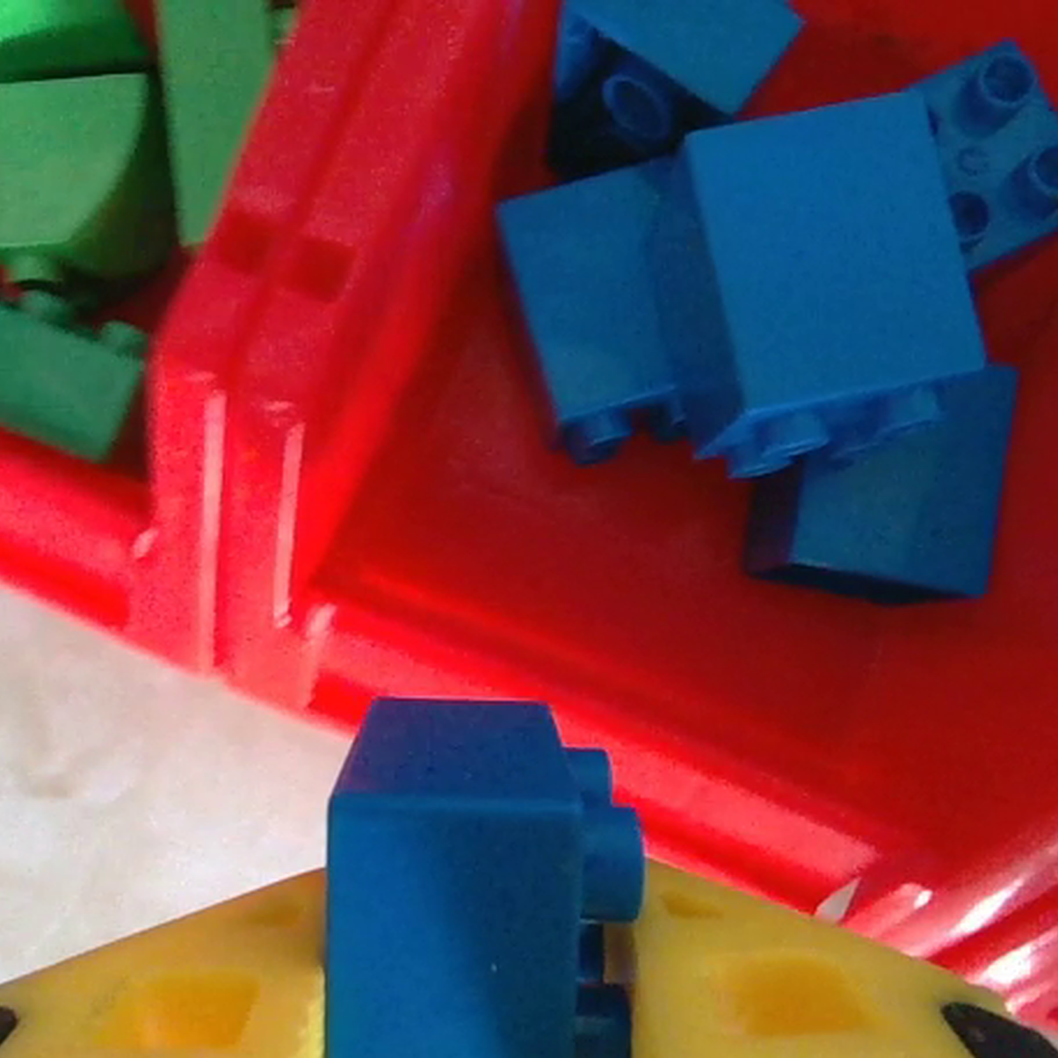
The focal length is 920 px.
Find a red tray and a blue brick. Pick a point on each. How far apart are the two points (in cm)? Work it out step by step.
Red tray: at (430, 567), depth ≈ 17.8 cm
Blue brick: at (1017, 175), depth ≈ 14.1 cm
Gap across the image ≈ 11.2 cm
Depth gap = 17.8 - 14.1 = 3.7 cm
Total distance = sqrt(gap across the image^2 + depth gap^2) = sqrt(11.2^2 + 3.7^2) = 11.8 cm
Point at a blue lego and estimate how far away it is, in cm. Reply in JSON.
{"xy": [481, 841], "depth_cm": 6.7}
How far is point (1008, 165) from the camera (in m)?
0.14
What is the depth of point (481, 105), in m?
0.12
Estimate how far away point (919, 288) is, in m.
0.12
